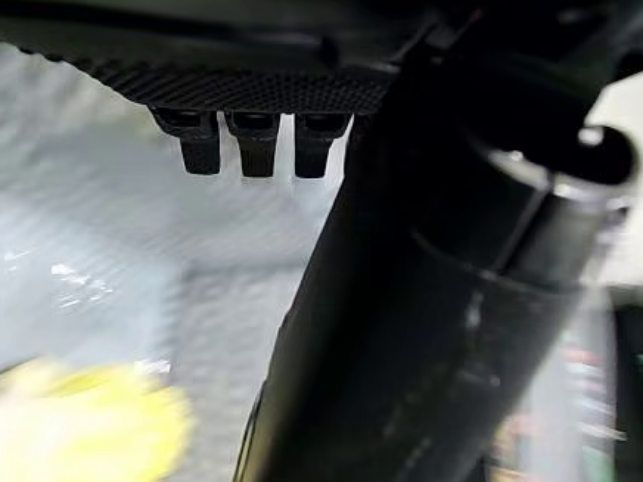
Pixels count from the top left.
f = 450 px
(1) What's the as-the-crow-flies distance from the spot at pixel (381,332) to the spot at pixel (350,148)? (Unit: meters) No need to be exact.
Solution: 0.06 m
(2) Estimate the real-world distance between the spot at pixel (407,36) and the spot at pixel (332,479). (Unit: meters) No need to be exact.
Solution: 0.07 m
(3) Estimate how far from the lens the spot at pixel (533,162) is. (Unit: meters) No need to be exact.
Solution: 0.05 m
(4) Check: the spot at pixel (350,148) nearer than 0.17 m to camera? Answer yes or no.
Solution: yes
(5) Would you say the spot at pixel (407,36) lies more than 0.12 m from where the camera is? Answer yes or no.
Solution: no
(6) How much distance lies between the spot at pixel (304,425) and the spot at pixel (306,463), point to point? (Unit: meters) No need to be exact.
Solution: 0.01 m
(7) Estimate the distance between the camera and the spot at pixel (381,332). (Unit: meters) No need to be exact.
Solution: 0.06 m
